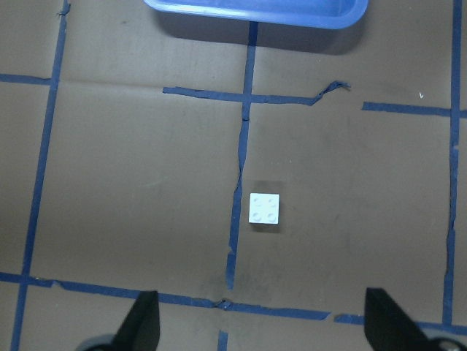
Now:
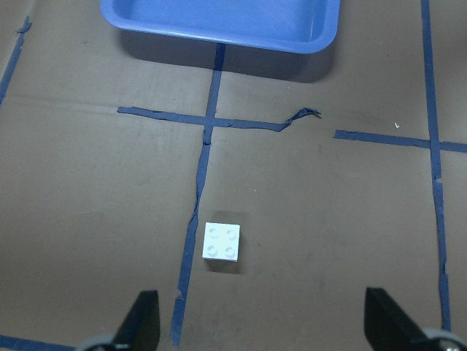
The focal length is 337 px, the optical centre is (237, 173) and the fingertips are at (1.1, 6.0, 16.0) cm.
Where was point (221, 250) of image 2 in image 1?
[264, 216]
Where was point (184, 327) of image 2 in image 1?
[236, 275]
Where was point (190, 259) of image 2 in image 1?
[237, 222]
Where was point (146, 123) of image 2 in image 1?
[190, 102]
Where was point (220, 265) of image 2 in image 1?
[262, 226]
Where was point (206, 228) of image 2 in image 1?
[250, 198]
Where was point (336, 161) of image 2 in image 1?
[363, 132]
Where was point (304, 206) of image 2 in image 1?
[334, 174]
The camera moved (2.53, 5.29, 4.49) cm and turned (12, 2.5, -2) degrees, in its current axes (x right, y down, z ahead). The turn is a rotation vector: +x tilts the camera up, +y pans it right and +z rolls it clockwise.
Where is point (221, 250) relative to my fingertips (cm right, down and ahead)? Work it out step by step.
Match in image 1: (264, 216)
Lens distortion: small
Without the rotation = (264, 216) rotated by (-12, -2.5, 2) degrees = (247, 291)
Shift in y = 291 - 250 = 41 px
Pixels from centre = 291 - 173 = 118 px
Depth = (focal length · move down - pixels from centre · move ahead) / shift = (337 · 5.29 - 118 · 4.49) / 41 = (1782.73 - 529.82) / 41 = 1252.91 / 41 = 30.6 cm
Right of the camera = (x - centre x) · depth / focal length = (221 - 237) · 30.6 / 337 = -1.5 cm
Down from the camera = (y - centre y) · depth / focal length = (250 - 173) · 30.6 / 337 = 7.0 cm
From the fingertips = (right, down, depth) - fingertips = (-1.5, 7.0, 30.6) - (1.1, 6.0, 16.0) = (-2.6, 1.0, 14.6) cm
Would closing now pinch that exact spot? no
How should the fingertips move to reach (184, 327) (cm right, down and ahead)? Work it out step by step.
Match in image 1: (236, 275)
Lens distortion: small
Without the rotation = (236, 275) rotated by (-12, -2.5, 2) degrees = (215, 358)
Shift in x = 215 - 184 = 31 px
Pixels from centre = 215 - 237 = -22 px
Depth = (focal length · move right - pixels from centre · move ahead) / shift = (337 · 2.53 - (-22) · 4.49) / 31 = (852.61 - (-98.78)) / 31 = 951.39 / 31 = 30.7 cm
Right of the camera = (x - centre x) · depth / focal length = (184 - 237) · 30.7 / 337 = -4.8 cm
Down from the camera = (y - centre y) · depth / focal length = (327 - 173) · 30.7 / 337 = 14.0 cm
From the fingertips = (right, down, depth) - fingertips = (-4.8, 14.0, 30.7) - (1.1, 6.0, 16.0) = (-5.9, 8.0, 14.7) cm
Would closing now pinch that exact spot? no
